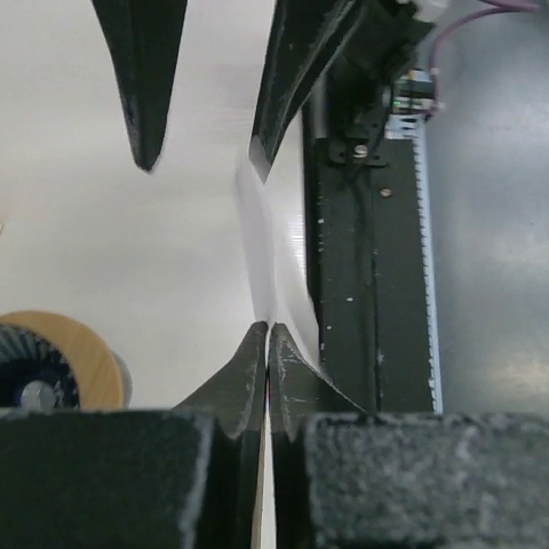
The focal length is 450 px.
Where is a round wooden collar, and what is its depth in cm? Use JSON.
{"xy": [90, 359], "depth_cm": 29.9}
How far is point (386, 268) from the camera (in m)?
0.491
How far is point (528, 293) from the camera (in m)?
0.512
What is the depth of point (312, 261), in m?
0.486
